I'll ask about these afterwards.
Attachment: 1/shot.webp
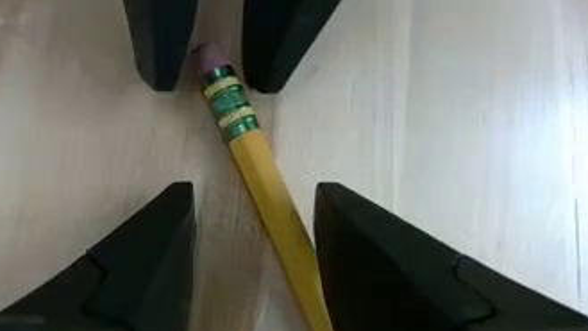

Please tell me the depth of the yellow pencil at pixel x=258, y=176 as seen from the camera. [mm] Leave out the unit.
116

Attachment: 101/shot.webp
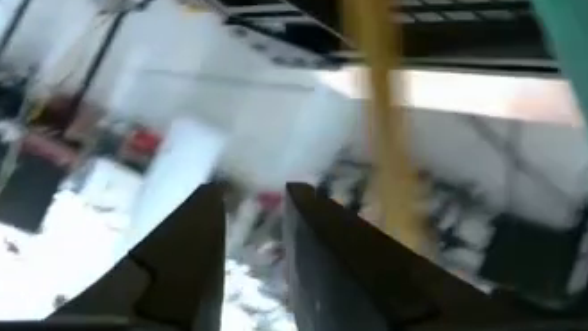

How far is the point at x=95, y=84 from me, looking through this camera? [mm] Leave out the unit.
3247

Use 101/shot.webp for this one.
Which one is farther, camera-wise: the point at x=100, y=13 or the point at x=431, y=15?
point at x=100, y=13

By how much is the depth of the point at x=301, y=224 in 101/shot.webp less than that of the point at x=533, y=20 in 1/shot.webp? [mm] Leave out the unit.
73

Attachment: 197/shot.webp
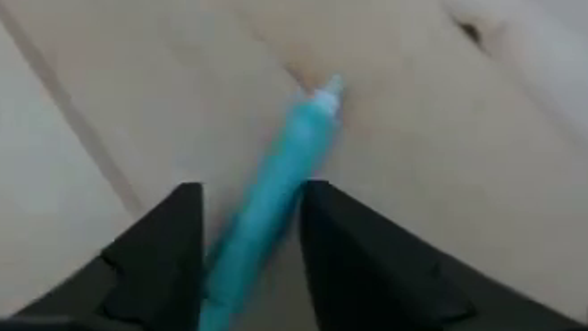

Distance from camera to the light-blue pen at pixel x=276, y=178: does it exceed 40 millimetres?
Yes

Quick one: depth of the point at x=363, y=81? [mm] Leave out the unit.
91

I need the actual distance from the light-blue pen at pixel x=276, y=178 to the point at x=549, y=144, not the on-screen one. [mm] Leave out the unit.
39

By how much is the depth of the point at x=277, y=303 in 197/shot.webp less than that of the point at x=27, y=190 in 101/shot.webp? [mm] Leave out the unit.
2615

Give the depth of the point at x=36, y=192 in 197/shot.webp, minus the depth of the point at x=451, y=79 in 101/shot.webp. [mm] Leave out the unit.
-291

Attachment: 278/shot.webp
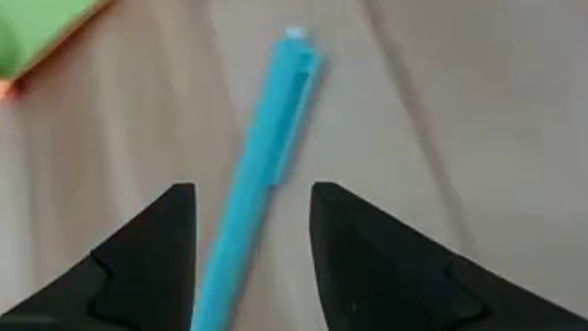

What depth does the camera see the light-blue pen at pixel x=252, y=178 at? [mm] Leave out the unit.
156

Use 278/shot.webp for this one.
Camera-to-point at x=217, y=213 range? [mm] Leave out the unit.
162

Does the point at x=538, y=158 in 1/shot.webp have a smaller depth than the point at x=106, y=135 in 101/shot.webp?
Yes

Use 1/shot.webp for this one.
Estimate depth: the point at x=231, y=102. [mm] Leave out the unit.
117

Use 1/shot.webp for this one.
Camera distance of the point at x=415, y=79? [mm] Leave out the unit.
143

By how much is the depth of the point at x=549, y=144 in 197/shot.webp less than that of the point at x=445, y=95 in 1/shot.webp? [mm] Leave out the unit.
56

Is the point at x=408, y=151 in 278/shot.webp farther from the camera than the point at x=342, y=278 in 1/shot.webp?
Yes

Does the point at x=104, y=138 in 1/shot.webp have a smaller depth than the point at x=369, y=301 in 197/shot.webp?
No

